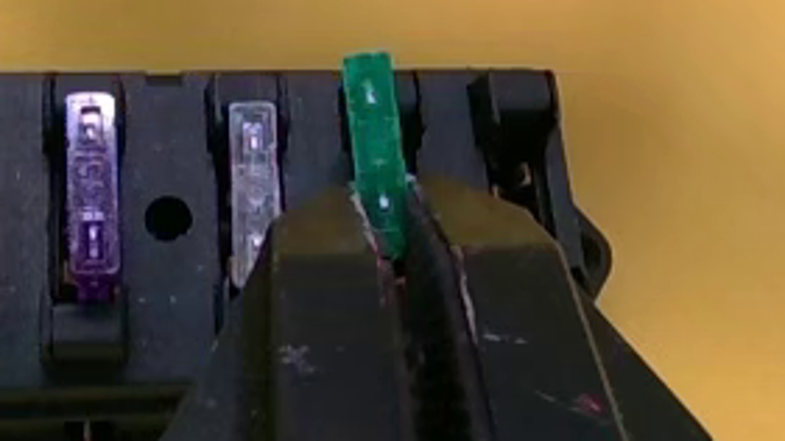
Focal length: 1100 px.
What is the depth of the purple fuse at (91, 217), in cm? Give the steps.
Physical span ≈ 2.2 cm
Edges: (89, 93), (93, 299)
Apparent span = √((93 - 89)² + (299 - 93)²) = 206 px
Depth = focal length × physical span / apparent span = 1100 × 2.2 / 206 = 11.7 cm
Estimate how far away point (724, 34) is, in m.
0.164
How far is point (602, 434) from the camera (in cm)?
6.4
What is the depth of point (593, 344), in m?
0.070
